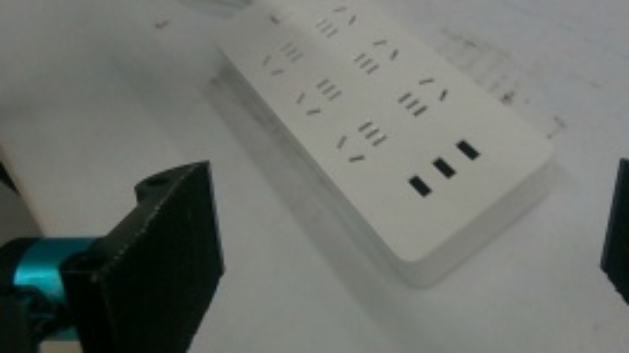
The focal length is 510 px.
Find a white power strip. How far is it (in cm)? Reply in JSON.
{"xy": [425, 154], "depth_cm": 23.8}
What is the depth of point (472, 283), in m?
0.233
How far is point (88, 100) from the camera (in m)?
0.370
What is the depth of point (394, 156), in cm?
24.1
